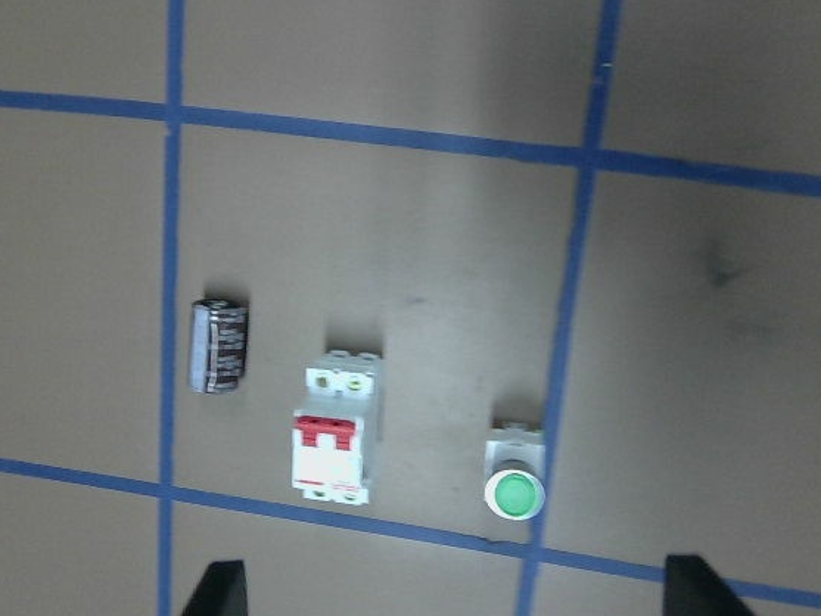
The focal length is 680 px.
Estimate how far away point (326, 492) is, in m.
0.405
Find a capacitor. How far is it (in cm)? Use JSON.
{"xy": [220, 322], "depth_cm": 41.5}
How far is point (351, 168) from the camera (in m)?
0.402
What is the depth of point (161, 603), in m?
0.481
